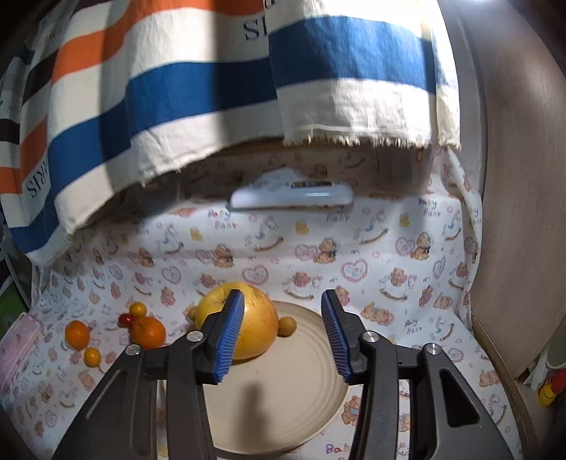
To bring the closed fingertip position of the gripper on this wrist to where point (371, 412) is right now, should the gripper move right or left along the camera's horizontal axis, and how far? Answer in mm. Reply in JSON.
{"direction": "right", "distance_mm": 22}

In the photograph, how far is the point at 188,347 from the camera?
0.07 metres

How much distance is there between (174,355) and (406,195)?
282mm

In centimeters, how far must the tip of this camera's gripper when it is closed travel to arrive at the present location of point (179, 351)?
7.6

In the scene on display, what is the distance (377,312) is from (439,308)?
4.62 inches

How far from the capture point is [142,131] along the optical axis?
156 millimetres

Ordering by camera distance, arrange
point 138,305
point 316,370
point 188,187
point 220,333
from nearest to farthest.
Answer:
point 220,333 < point 316,370 < point 138,305 < point 188,187

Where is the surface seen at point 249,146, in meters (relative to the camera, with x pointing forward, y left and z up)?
(0.353, 0.058, 0.161)

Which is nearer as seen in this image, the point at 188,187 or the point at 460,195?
the point at 460,195

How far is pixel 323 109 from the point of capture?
14.9 cm

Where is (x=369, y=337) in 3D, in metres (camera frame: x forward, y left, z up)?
(0.072, -0.033, -0.038)

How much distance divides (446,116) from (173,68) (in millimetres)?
259

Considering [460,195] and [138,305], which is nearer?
[460,195]

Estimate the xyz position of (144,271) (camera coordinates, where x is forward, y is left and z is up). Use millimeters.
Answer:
(297, 224, -53)

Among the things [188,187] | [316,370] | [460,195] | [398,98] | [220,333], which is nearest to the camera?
[220,333]

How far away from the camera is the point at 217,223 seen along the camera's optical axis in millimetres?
254

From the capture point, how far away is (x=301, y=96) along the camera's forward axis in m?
0.15

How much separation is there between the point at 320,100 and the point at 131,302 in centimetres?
40.9

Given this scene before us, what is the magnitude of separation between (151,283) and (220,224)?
0.574 feet

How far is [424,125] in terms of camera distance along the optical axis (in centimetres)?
14.5

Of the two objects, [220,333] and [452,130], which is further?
[452,130]

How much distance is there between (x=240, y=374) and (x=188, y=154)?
0.766 ft

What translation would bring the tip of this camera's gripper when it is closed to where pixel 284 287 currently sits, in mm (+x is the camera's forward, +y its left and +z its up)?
(162, -1, -30)

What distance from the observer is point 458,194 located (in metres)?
0.23

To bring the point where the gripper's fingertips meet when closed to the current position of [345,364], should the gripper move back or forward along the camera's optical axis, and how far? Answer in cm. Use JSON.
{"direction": "back", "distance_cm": 6.2}

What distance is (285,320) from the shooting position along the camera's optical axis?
0.24 meters

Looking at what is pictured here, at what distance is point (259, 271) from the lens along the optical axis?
28.4 centimetres
